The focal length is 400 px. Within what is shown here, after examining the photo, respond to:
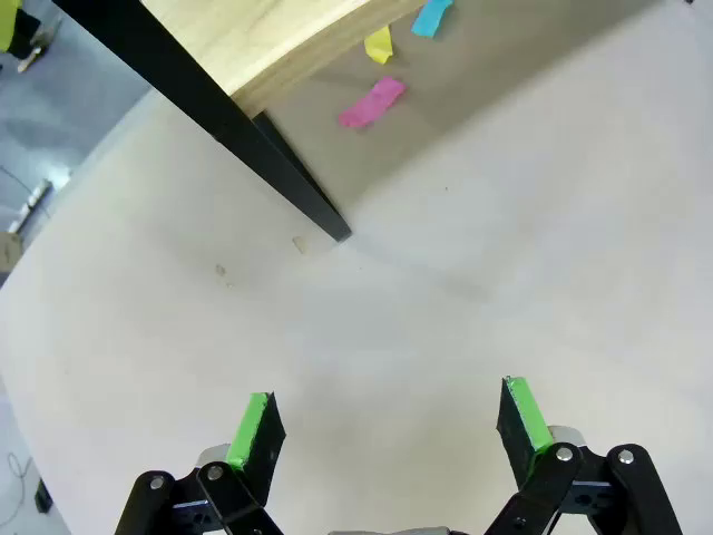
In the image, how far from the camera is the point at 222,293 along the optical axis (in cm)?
26.6

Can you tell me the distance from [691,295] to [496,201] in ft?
0.505

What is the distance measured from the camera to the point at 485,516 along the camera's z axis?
21.7cm

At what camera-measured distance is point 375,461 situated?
0.234m

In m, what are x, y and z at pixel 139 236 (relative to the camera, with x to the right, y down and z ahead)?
(-0.175, -0.030, 0.288)

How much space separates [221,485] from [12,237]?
7.217ft

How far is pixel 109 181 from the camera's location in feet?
0.997

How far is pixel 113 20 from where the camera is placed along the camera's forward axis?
0.060 m

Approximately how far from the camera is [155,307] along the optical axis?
277 mm

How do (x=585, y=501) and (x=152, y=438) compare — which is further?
(x=152, y=438)

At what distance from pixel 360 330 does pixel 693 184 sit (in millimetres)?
260

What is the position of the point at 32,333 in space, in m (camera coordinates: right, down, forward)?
(-0.326, 0.059, 0.305)

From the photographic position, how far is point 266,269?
261mm

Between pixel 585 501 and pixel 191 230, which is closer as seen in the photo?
pixel 585 501

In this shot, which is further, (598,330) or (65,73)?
(65,73)

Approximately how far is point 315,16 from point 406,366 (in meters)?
0.195

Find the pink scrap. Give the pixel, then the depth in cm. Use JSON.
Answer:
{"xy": [370, 103], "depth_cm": 26.5}

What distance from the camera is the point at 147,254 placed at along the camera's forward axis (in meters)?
0.284
